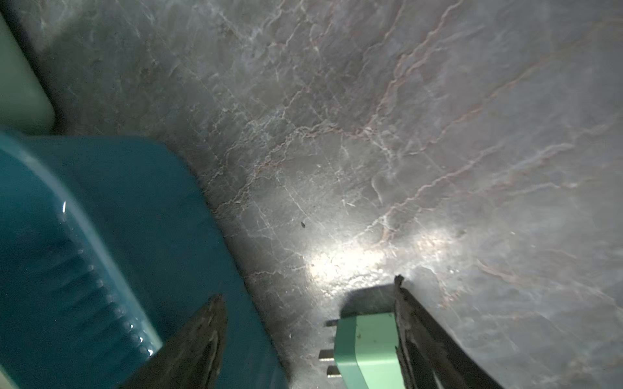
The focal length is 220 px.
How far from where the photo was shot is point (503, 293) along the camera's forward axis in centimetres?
11.1

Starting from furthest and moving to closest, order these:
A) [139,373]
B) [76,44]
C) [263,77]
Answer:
[76,44], [263,77], [139,373]

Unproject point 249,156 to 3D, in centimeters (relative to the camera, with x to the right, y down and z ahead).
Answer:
(-3.3, -1.8, 12.5)

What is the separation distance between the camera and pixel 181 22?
0.370 feet

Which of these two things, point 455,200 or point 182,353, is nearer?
point 182,353

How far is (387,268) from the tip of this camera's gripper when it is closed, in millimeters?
54

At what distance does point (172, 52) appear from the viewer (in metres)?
0.12

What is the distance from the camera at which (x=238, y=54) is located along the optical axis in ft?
0.36

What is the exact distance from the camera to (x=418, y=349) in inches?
3.01

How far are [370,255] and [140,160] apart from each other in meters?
0.13

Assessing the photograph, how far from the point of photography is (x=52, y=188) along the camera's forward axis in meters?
0.07

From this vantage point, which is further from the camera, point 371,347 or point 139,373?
point 371,347

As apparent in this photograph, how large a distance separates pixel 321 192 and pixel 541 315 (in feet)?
0.41

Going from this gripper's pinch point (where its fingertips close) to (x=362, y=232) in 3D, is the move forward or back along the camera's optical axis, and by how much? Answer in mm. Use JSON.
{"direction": "forward", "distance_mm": 26}

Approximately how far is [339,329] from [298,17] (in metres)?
0.16

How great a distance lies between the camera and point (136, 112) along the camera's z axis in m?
0.14

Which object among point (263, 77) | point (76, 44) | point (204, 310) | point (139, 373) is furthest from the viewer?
point (76, 44)

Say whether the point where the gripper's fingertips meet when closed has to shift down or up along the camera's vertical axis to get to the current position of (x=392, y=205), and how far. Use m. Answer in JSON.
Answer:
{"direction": "up", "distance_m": 0.043}

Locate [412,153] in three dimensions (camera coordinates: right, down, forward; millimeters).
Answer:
(50, -16, 103)

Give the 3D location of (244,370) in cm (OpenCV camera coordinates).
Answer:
(-3.6, 9.8, 12.7)

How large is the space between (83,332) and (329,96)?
241 millimetres

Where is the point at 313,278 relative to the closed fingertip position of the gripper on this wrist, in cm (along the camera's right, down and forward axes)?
(0.4, 0.2, 4.3)

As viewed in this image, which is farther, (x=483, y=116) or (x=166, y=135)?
(x=166, y=135)

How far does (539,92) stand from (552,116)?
0.01 metres

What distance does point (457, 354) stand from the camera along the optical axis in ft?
0.22

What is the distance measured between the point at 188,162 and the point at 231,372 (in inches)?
4.48

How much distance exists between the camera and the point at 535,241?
0.329 feet
